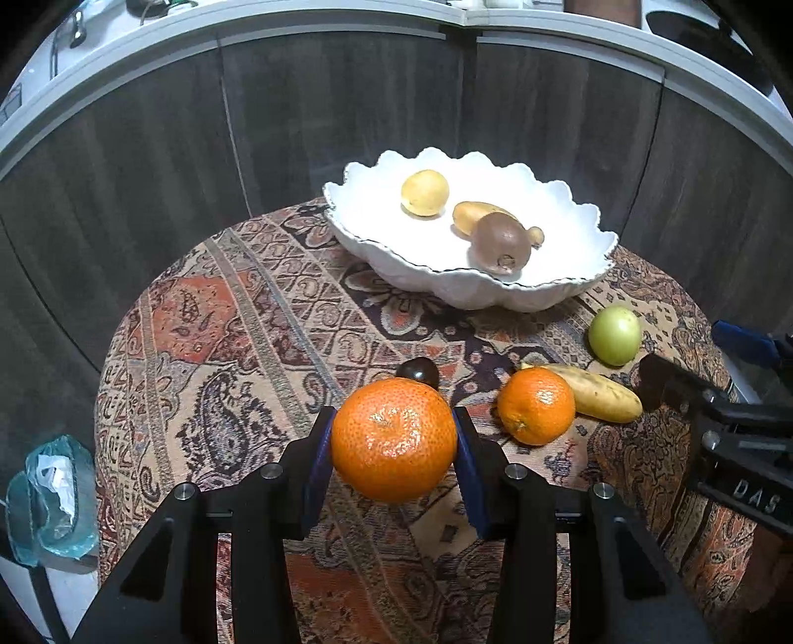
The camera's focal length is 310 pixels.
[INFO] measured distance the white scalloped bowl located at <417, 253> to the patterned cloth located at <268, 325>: 0.154 metres
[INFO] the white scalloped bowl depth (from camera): 0.289 metres
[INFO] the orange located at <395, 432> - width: 0.041 metres
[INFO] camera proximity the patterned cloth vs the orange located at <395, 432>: the orange
